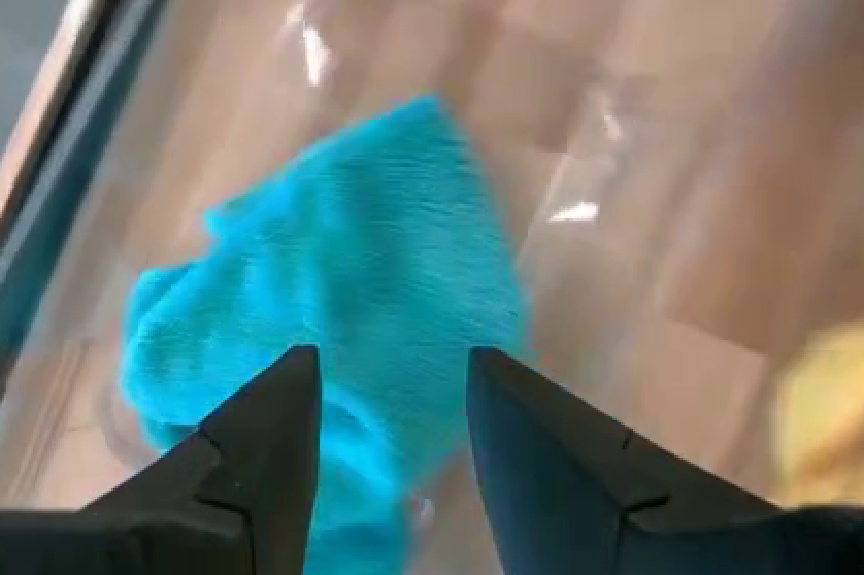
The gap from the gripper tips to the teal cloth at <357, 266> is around 3.8 inches.
